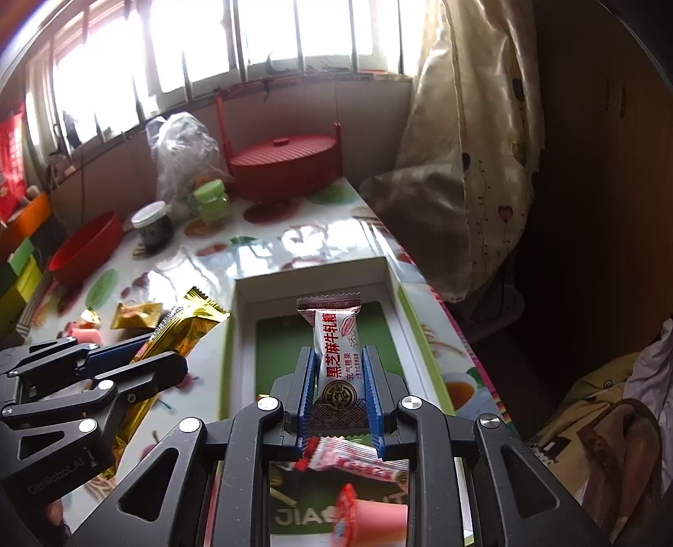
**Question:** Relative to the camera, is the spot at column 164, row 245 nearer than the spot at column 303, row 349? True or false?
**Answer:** false

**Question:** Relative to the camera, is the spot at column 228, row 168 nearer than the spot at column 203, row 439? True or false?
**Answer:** false

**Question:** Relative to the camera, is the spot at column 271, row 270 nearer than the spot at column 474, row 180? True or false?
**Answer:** true

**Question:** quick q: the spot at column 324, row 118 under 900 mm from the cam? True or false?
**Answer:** true

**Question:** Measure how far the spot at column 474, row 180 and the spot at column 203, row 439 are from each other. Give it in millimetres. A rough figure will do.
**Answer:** approximately 598 mm

